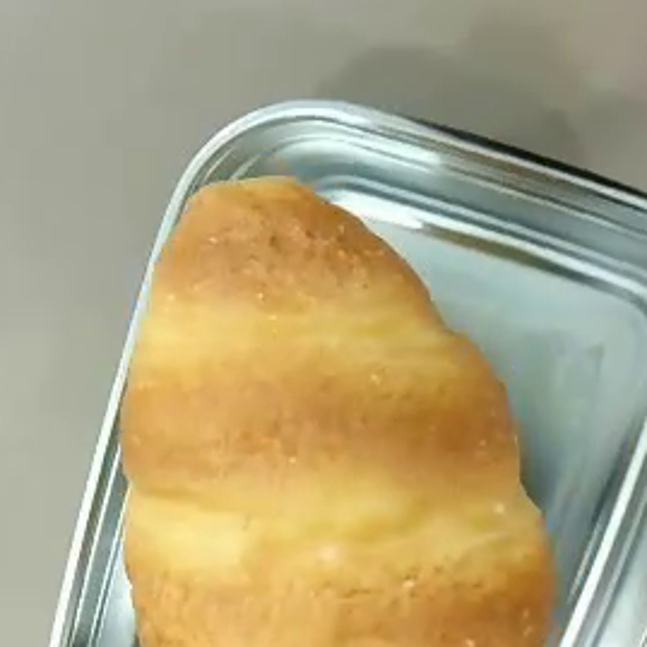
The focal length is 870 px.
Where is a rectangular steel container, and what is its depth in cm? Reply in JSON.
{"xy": [628, 325], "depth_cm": 20.6}
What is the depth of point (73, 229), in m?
0.227
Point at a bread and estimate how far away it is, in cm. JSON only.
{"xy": [340, 556], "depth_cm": 8.4}
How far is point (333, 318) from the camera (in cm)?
9.2
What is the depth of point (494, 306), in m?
0.211
